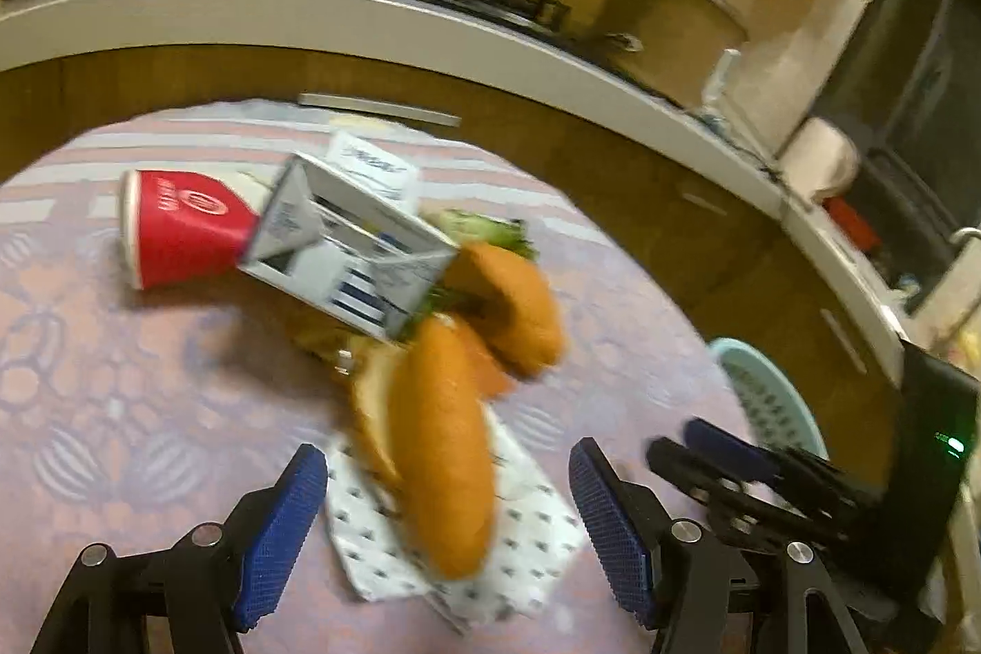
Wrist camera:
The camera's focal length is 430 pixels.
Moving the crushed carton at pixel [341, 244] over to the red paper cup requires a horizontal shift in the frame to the left.
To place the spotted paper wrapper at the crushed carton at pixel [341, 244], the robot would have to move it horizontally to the left in the image.
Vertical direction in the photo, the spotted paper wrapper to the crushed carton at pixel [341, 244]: up.
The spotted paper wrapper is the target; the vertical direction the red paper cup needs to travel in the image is down.
